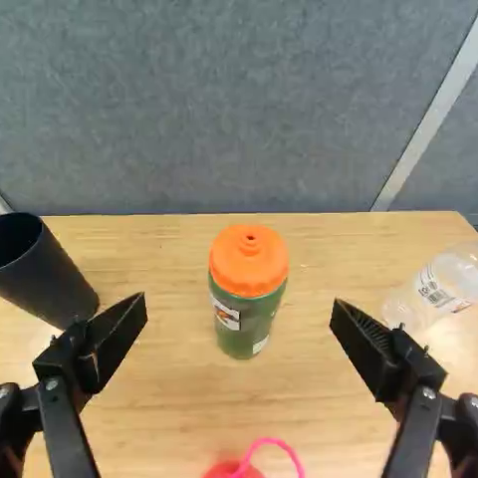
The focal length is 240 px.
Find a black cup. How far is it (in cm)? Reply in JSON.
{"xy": [15, 276], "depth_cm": 23.8}
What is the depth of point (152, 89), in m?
0.363
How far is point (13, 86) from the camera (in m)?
0.346
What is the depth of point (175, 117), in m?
0.395
